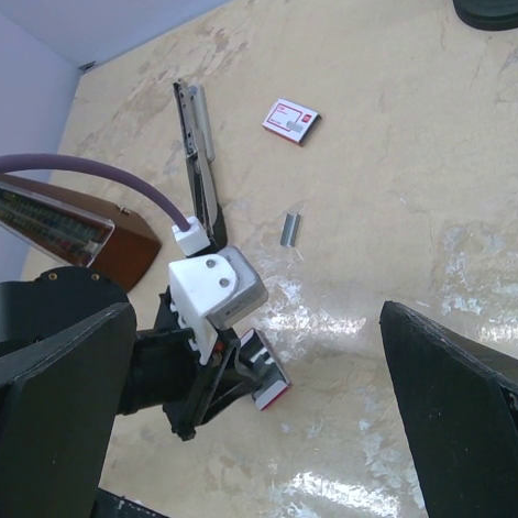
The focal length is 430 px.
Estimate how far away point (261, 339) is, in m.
0.433
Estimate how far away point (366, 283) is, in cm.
39.4
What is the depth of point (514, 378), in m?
0.079
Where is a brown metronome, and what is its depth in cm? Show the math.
Location: (80, 229)
Edge pixels: (51, 255), (79, 192)
Size in the image = √((79 - 51)² + (255 - 192)²) = 69 px
True size ≈ 8.6 cm
Distance from the camera = focal length · true size / size in the image = 430 · 8.6 / 69 = 53.6 cm
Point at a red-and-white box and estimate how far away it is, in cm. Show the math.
Location: (290, 121)
Edge pixels: (283, 136), (298, 104)
Size in the image = √((298 - 283)² + (136 - 104)²) = 35 px
True size ≈ 4.1 cm
Distance from the camera = focal length · true size / size in the image = 430 · 4.1 / 35 = 50.4 cm
